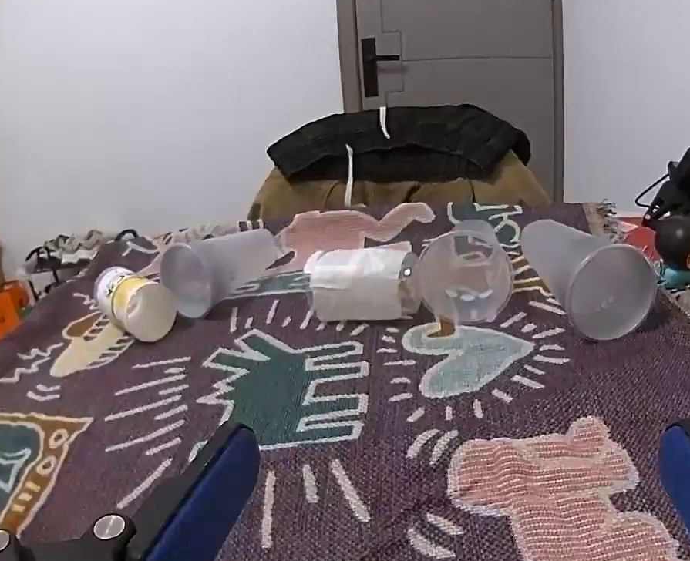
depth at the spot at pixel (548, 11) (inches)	61.5
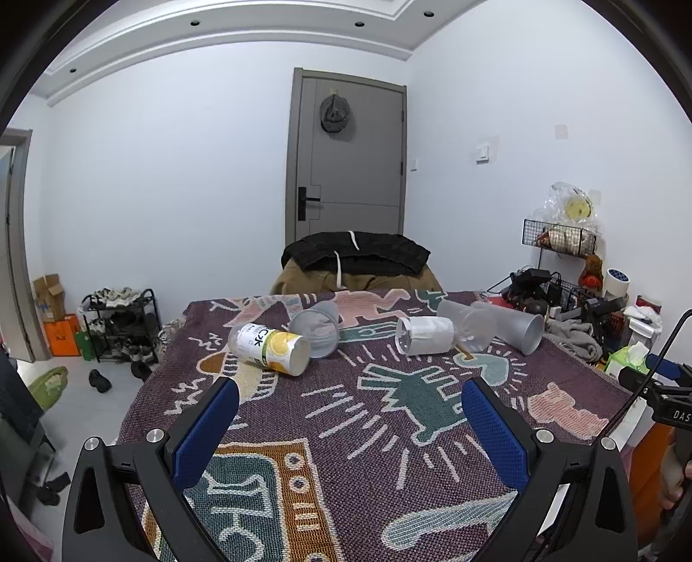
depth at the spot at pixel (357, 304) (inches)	25.6
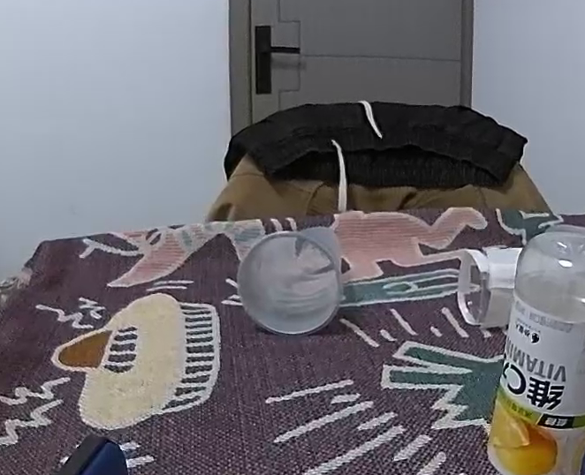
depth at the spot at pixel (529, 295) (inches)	9.3
